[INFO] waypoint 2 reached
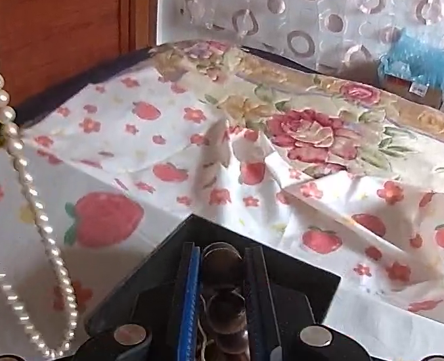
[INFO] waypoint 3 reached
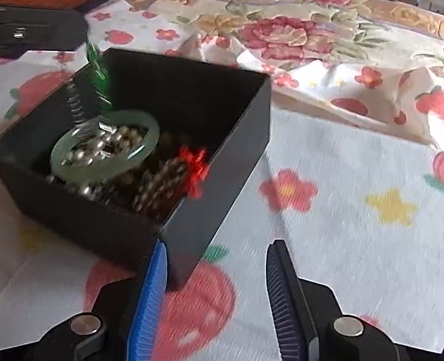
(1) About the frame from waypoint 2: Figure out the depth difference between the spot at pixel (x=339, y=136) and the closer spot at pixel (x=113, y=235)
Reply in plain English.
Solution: 0.728 meters farther.
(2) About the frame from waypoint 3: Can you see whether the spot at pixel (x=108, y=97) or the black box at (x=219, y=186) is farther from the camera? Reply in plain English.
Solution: Probably the spot at pixel (x=108, y=97).
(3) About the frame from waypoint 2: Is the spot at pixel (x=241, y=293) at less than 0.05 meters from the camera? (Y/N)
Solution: N
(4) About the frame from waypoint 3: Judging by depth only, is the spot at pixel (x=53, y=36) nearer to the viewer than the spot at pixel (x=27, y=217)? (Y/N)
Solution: Y
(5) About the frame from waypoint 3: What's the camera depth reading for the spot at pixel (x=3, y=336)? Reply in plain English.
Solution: 0.173 meters.
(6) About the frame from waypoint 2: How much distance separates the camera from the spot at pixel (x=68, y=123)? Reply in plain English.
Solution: Estimated at 0.876 meters.
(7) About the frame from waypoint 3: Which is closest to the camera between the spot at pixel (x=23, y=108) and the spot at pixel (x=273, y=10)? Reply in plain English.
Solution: The spot at pixel (x=23, y=108), I think.
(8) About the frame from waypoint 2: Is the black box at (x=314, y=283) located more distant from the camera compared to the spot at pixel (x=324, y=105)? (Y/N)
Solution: N
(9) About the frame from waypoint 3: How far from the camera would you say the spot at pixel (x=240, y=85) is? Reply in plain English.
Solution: Looks like 0.233 meters.
